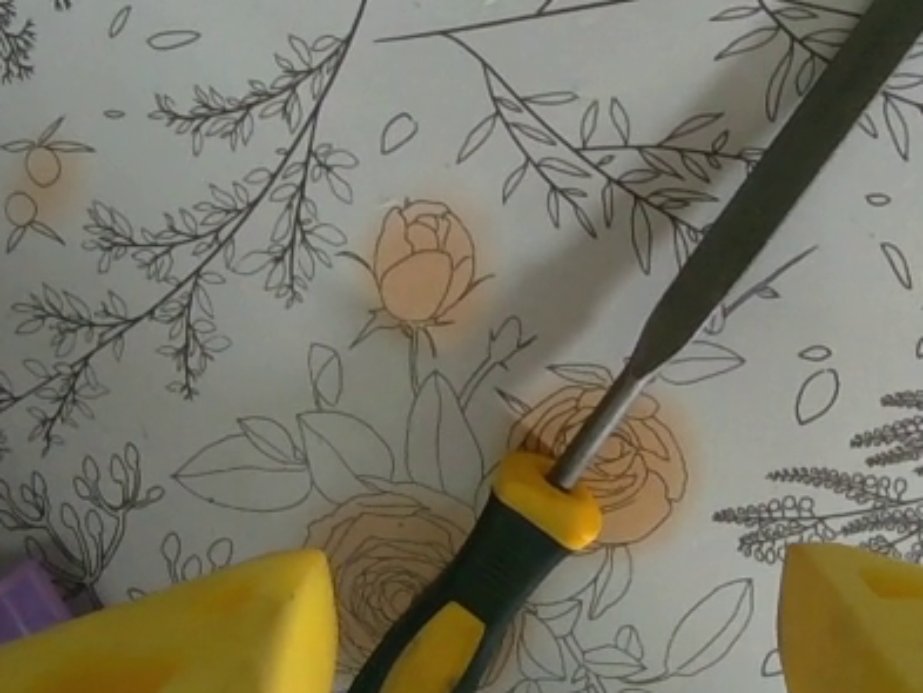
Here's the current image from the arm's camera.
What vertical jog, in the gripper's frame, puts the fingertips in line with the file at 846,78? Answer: The TCP, moving up or down in the gripper's own frame to center on the file at 846,78, needs to go 41 mm up.
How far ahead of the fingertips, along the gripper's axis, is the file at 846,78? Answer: Depth-wise, along the approach, the file at 846,78 lies in front of the fingers by 45 mm.
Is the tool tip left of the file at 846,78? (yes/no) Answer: Yes.
